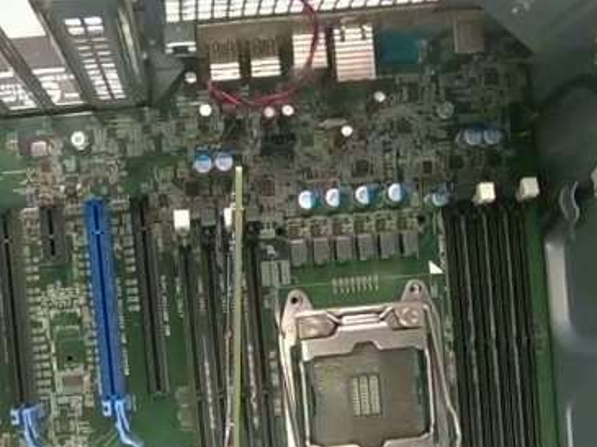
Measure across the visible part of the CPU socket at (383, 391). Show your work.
Real size: about 7.6 cm
Endpoints: (286, 398), (446, 387)
Apparent size = sqrt((446 - 286)^2 + (398 - 387)^2) = 160 px
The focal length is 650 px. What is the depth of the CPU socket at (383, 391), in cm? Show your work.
Depth = focal length * real size / apparent size = 650 * 7.6 / 160 = 30.9 cm
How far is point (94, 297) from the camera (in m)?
0.296
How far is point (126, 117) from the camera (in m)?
0.298
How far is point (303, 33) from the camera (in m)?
0.271
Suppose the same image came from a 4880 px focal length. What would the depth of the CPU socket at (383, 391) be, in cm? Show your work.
Depth = focal length * real size / apparent size = 4880 * 7.6 / 160 = 231.8 cm
